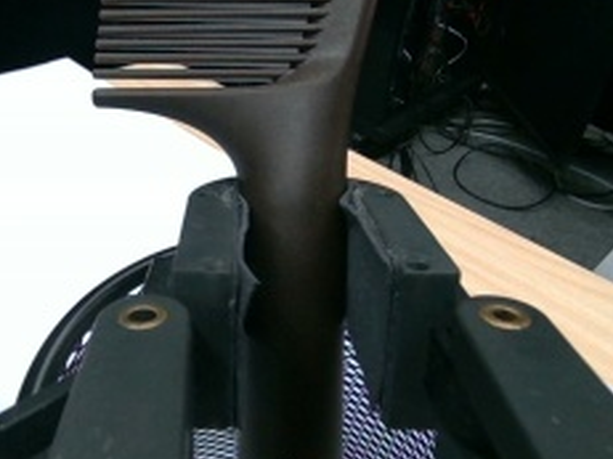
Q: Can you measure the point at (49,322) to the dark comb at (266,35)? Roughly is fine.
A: 19 centimeters
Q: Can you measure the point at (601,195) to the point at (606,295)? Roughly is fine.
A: 144 centimeters
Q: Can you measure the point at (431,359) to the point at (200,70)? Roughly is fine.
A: 5 centimeters
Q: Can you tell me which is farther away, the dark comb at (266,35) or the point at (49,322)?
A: The point at (49,322)
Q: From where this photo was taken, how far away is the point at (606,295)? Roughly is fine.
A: 32 centimeters
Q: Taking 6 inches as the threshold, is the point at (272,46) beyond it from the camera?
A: Nope
